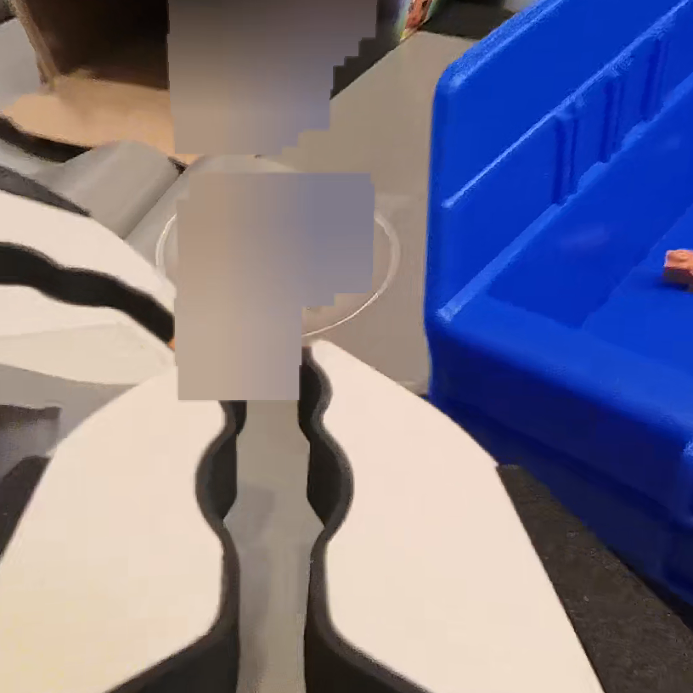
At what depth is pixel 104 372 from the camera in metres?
0.142

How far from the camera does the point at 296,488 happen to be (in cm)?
23.2

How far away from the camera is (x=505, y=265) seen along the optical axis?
7.08 inches

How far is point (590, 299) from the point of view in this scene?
0.228m

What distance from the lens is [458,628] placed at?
7.2cm

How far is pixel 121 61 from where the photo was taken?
1.820 ft

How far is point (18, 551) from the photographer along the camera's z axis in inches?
2.94
